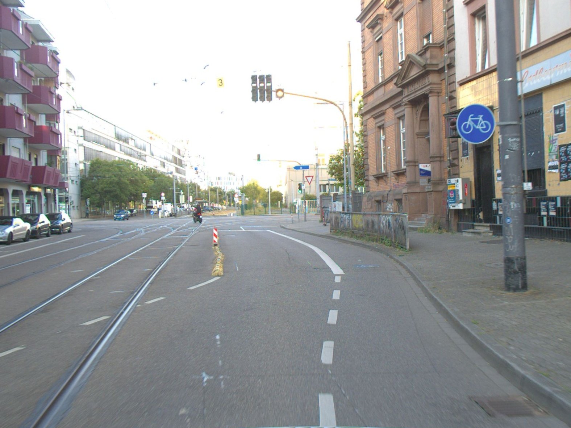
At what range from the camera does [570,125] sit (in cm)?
1476

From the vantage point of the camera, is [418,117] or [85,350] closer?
[85,350]

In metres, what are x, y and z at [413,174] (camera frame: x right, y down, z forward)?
(5.50, -1.62, 24.91)

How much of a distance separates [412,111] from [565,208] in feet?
35.9

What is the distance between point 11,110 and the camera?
3461 cm

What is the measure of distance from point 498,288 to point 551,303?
5.35 feet

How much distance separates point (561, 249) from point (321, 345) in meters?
9.27

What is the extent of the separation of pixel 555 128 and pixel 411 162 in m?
9.60

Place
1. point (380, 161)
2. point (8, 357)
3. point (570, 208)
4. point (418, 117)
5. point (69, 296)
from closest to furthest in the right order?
point (8, 357)
point (69, 296)
point (570, 208)
point (418, 117)
point (380, 161)

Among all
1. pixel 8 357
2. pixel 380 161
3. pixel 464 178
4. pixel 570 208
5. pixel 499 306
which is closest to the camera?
pixel 8 357

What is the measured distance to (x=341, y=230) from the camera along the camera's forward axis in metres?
27.2

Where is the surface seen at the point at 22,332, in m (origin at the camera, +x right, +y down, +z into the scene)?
(-3.46, 1.48, 7.78)

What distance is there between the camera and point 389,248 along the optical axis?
18.9 m

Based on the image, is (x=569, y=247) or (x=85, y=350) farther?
(x=569, y=247)

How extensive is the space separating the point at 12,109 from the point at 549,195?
34560 mm

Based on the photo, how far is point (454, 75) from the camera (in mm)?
21063

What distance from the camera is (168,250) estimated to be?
72.3 feet

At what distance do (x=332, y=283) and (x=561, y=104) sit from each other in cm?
815

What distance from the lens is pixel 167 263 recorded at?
1682 cm

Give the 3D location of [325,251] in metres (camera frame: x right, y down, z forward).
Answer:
(1.36, 1.21, 19.60)

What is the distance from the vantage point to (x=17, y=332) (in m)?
7.76

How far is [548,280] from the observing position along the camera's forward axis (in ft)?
32.5
